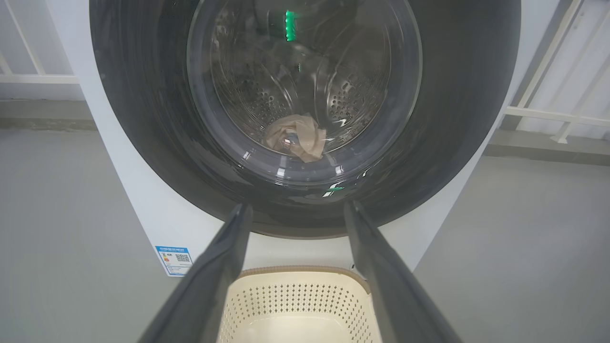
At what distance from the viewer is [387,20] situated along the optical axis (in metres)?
0.278

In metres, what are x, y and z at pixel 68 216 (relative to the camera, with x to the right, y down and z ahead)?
(-0.715, 0.155, 0.670)

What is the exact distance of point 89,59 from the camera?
0.260 metres

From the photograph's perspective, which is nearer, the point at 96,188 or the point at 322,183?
the point at 322,183

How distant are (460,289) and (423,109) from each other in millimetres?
504

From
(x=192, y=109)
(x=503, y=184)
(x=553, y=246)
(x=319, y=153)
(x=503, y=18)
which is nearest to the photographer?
(x=503, y=18)

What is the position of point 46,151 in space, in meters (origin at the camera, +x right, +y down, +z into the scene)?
(-1.081, -0.061, 0.913)

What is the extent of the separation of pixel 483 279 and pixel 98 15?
0.870 meters

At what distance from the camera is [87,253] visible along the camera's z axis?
22.88 inches

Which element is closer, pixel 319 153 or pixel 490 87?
pixel 490 87

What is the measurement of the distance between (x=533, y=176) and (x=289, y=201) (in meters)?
1.223

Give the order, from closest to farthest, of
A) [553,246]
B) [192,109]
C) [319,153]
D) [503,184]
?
[192,109], [319,153], [553,246], [503,184]

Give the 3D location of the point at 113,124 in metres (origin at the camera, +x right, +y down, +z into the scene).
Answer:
(-0.262, -0.056, 0.309)

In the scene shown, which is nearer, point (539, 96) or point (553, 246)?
point (553, 246)

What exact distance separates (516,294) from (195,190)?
75.9 centimetres

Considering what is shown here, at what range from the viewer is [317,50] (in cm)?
33.4

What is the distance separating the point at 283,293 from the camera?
471mm

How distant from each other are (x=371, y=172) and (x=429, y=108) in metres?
0.119

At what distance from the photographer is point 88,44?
24.9 cm

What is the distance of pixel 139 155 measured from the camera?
339 millimetres

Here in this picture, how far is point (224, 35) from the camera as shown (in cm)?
29.8

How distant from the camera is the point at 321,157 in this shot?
41.5cm

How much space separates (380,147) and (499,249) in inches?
23.84
